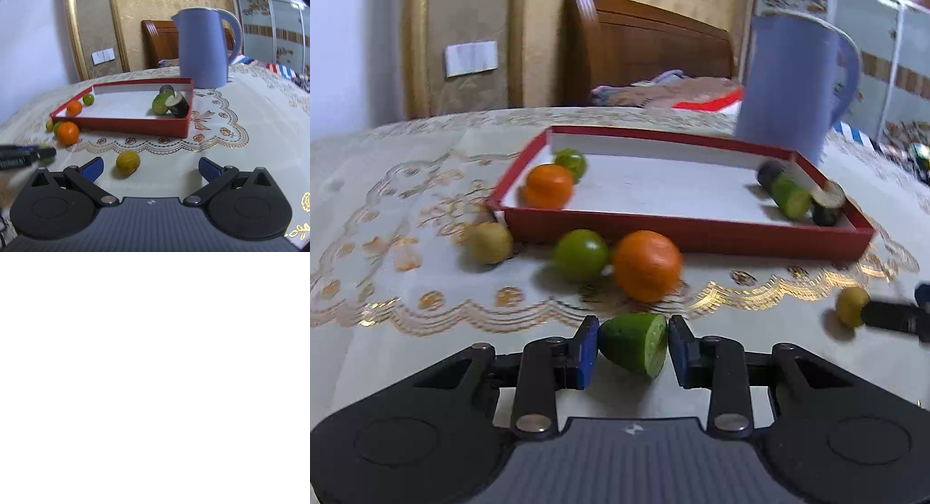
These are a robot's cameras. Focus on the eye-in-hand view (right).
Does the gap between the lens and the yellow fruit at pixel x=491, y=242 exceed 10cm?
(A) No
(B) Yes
(B)
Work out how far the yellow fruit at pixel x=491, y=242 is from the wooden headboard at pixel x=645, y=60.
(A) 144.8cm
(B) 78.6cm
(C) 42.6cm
(A)
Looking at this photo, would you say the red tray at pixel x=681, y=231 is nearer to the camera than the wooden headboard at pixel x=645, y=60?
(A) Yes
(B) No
(A)
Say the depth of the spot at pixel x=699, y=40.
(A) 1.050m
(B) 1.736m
(B)
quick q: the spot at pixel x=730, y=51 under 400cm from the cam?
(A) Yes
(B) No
(A)
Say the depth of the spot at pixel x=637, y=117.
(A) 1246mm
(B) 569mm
(B)
